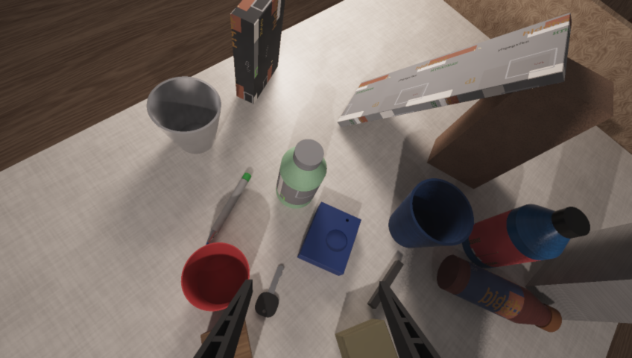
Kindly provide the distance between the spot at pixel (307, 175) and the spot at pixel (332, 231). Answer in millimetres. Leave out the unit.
91
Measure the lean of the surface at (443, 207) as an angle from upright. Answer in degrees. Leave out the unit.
9
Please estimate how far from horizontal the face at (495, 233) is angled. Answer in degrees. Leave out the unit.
90
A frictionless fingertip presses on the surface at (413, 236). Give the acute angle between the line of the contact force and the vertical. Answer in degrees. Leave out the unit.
82
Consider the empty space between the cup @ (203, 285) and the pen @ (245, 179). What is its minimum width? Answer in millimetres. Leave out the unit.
16
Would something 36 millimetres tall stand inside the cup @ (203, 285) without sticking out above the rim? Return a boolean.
True
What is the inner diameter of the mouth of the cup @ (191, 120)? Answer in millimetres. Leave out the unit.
71
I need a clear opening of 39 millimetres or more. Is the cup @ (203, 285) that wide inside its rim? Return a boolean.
True
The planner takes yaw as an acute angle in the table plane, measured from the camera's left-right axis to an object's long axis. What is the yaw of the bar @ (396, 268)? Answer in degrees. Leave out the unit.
51
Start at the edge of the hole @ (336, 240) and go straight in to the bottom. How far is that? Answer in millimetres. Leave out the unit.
3
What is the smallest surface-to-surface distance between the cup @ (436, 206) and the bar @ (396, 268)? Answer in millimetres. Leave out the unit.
21
